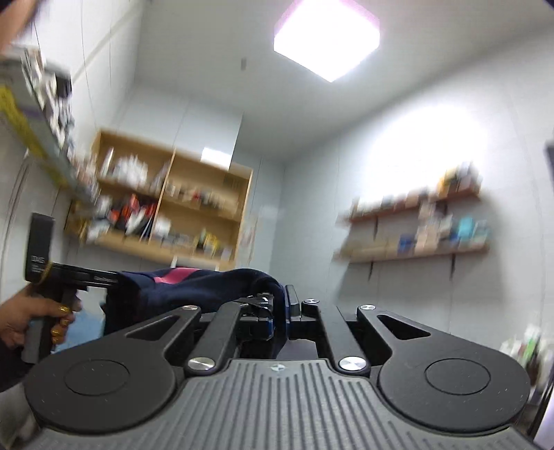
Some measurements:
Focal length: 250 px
Comparing the spot at pixel (475,174) and the spot at pixel (306,91), the more distant object is the spot at pixel (306,91).
Comparing the spot at pixel (470,180) and the spot at pixel (210,199), the more distant object is the spot at pixel (210,199).
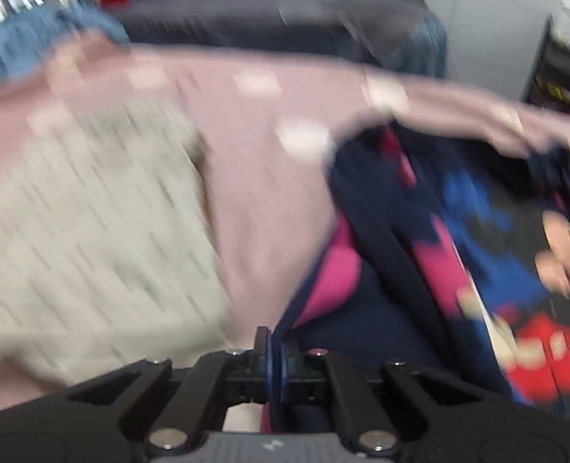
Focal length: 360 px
Comparing the spot at pixel (219,67) and the spot at pixel (389,183), the more distant object is the spot at pixel (219,67).
Comparing the spot at pixel (497,141) and the spot at pixel (342,386), the more distant object is the spot at pixel (497,141).
